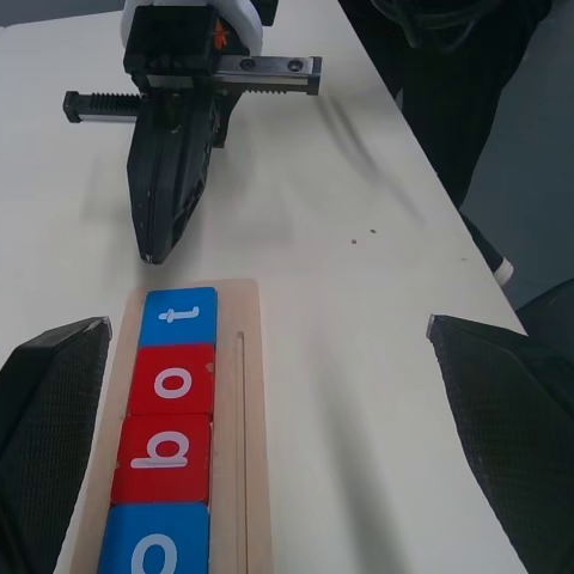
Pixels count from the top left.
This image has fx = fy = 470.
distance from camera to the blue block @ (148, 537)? 143 mm
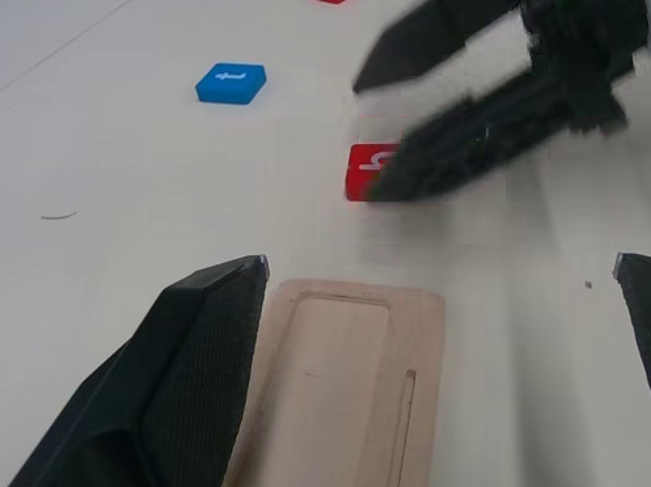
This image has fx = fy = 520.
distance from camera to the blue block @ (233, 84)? 290 mm
